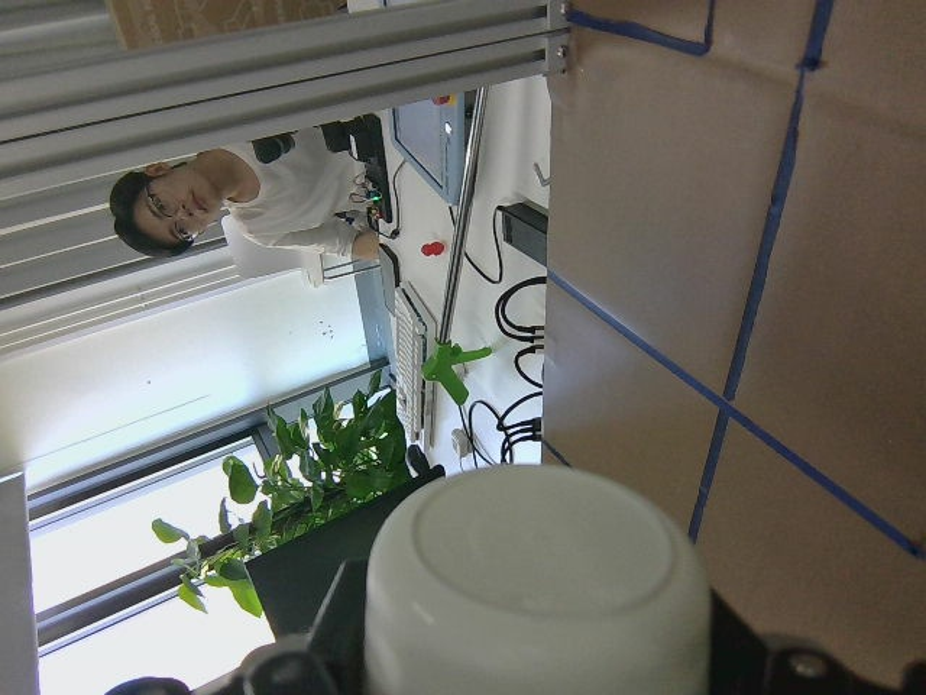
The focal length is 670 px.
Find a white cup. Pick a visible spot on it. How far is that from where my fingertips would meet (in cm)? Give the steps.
Where the fingertips would meet: at (516, 595), depth ≈ 16.0 cm
White cup: at (538, 579), depth ≈ 10.5 cm
Ahead = object depth − fingertip depth = 10.5 − 16.0 = -5.5 cm
Right of the fingertips ≈ 0.0 cm
Down from the fingertips ≈ -2.3 cm
Straight-line distance = √(ahead² + right² + down²) = √((-5.5)² + 0.0² + (-2.3)²) = 6.0 cm
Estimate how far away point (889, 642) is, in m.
0.462
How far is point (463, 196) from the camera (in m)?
0.827
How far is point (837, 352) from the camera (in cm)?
41.9
